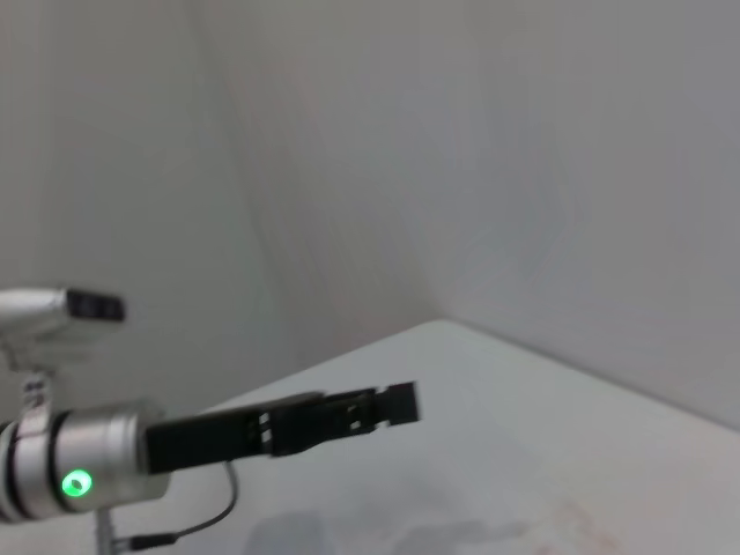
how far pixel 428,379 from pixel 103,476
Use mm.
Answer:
They're about 415 millimeters apart.
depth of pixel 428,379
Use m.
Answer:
It's 0.694 meters away.
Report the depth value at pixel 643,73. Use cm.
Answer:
42.7 centimeters.
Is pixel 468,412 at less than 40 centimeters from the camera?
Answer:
no
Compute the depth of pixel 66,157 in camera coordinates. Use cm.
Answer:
Around 89.3 centimeters.
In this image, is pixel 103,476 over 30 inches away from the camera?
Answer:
no
